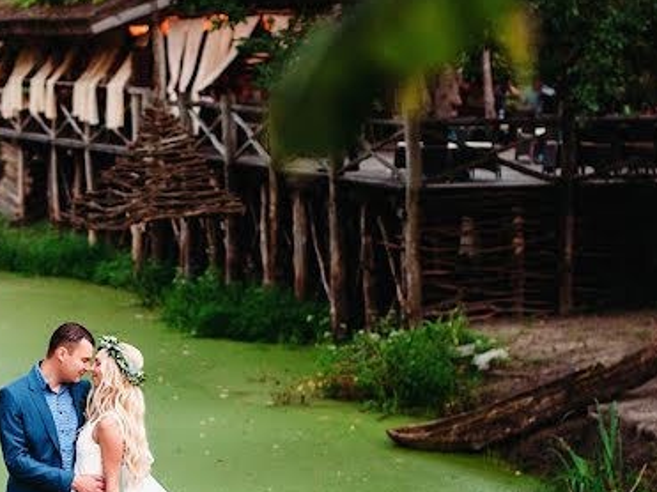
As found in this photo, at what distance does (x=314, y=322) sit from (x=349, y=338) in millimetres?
600

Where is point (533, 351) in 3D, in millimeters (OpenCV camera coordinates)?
(1934, 994, 17588)

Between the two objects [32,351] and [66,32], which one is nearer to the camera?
[32,351]

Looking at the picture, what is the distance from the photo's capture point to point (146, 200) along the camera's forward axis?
64.7 feet

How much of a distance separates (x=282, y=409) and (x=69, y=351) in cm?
947

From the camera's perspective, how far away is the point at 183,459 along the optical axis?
1475 cm

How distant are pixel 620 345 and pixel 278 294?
211 inches

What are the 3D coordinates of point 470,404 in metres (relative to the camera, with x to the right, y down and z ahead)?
(1.24, 1.39, 16.34)

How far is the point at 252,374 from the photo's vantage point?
60.8 feet

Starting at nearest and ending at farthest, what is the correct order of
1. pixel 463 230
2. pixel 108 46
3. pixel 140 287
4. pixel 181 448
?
pixel 181 448 → pixel 463 230 → pixel 140 287 → pixel 108 46

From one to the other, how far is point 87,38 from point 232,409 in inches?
531

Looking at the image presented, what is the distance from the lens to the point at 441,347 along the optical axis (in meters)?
17.4

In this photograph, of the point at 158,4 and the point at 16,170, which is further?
the point at 16,170

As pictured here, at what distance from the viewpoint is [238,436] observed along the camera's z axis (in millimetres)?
15595

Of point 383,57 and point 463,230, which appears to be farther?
point 463,230

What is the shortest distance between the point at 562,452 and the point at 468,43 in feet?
44.7

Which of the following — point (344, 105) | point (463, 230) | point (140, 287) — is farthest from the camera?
point (140, 287)

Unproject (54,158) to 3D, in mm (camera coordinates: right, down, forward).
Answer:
(-4232, -1352, 28630)

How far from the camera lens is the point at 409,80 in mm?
939

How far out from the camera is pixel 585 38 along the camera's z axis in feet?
48.7

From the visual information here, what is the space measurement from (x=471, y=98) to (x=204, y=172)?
626 cm

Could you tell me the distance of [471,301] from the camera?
19.7 meters

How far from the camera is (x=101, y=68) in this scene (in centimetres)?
2787
